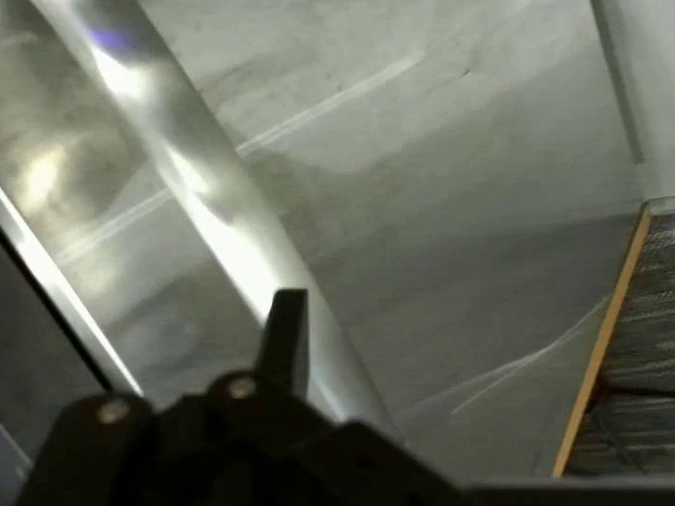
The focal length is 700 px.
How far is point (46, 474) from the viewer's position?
95 millimetres

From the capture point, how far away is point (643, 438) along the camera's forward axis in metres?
1.46

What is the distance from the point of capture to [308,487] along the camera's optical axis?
0.293 feet

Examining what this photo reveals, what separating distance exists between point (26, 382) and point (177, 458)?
0.20 m

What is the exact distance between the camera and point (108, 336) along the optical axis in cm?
30.7

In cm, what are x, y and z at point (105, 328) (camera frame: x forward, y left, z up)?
(30.6, 9.9, -3.2)

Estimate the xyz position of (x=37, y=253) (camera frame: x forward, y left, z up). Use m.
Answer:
(0.286, 0.119, 0.000)

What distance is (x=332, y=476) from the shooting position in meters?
0.09

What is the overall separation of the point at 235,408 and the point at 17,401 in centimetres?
20.4

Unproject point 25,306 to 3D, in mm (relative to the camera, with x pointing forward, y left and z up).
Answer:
(283, 122, -21)

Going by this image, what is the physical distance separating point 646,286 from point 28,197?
1.13 m

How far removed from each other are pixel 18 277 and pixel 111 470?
21.0 cm

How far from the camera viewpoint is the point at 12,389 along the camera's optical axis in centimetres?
27.9

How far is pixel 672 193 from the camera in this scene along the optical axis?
1082 millimetres

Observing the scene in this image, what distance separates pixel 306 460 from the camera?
0.294ft

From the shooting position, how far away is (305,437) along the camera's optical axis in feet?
0.32
